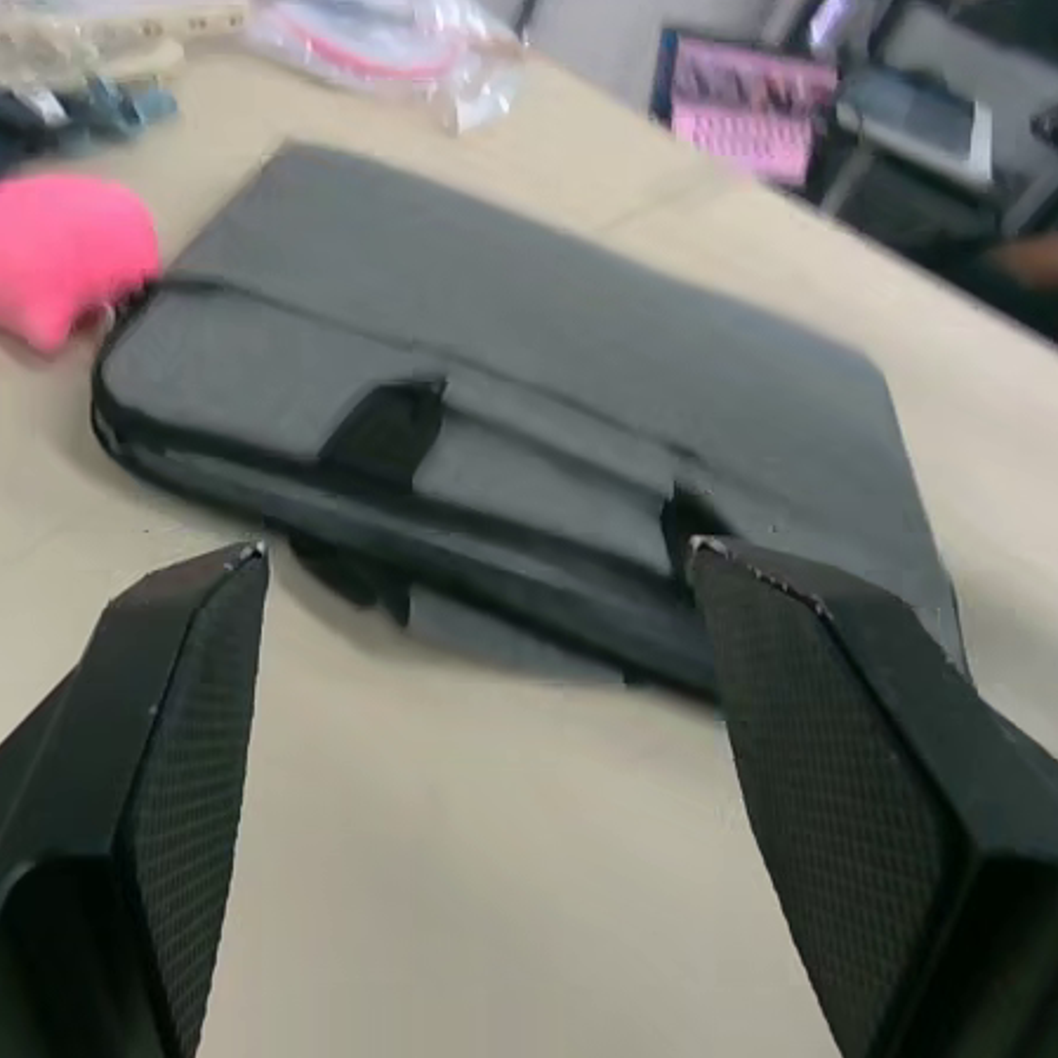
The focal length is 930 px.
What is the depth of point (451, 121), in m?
0.72
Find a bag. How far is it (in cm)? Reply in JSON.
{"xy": [488, 418], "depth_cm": 38.7}
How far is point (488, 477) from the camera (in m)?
0.37
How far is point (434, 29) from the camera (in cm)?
79.0
